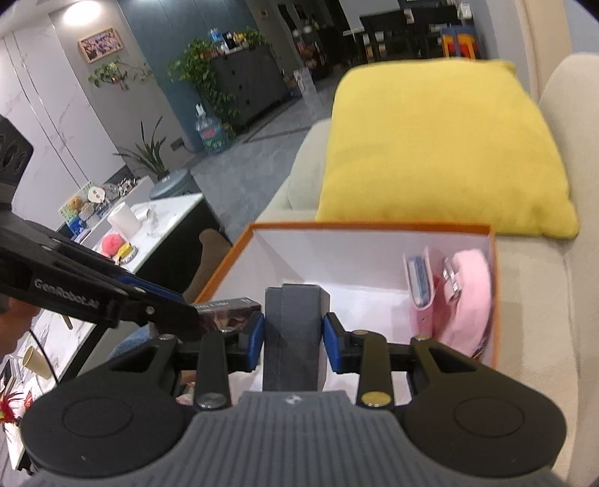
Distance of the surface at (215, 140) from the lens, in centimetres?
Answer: 266.8
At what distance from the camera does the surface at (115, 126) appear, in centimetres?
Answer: 192.7
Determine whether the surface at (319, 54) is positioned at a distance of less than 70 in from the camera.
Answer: no
